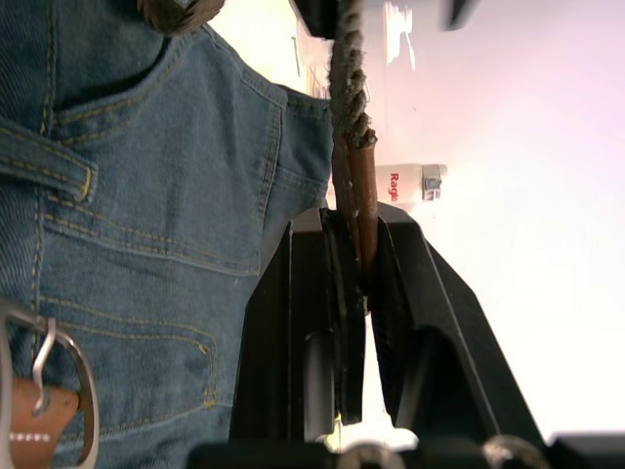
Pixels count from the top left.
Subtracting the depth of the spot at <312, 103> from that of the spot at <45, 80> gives -23.9 centimetres.
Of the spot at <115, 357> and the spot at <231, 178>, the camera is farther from the spot at <231, 178>.
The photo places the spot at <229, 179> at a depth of 27.6 centimetres.
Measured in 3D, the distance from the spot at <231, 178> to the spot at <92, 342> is 16.1 centimetres.
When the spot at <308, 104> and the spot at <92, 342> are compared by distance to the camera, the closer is the spot at <92, 342>.
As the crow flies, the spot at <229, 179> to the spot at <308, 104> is 13.0 centimetres.
